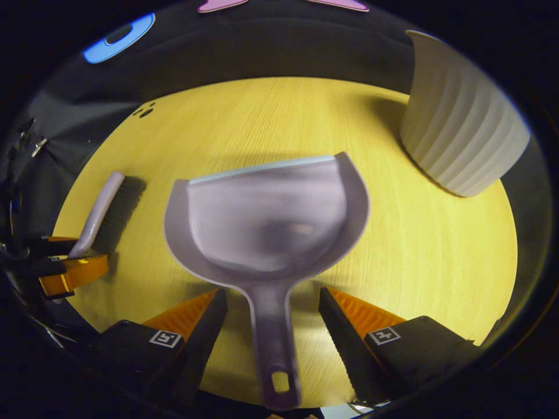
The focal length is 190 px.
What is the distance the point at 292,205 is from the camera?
19.4 cm

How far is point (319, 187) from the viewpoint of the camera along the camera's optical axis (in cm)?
19.5

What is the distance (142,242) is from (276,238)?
7.20 inches

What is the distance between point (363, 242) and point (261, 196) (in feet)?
0.408

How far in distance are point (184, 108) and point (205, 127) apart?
16.1cm

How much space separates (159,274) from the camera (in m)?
0.178

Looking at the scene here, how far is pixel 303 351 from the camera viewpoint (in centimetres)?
13.1

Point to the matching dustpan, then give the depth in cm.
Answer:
(269,220), 19.0 cm

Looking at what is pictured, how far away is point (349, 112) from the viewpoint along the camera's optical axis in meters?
0.303

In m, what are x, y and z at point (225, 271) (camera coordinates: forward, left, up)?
(0.162, 0.050, -0.066)

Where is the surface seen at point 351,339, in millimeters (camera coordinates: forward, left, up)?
(68, -39, -75)

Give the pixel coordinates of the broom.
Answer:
(98, 216)

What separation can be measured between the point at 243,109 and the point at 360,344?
1.381 ft

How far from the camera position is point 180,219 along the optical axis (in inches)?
6.95

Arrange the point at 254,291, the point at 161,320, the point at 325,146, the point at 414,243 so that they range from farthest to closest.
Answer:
the point at 325,146, the point at 414,243, the point at 254,291, the point at 161,320

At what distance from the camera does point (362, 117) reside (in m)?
0.293

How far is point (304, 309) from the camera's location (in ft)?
0.505

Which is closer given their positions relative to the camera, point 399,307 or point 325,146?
point 399,307

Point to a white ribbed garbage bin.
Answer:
(459, 134)

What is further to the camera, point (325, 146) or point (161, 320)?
point (325, 146)
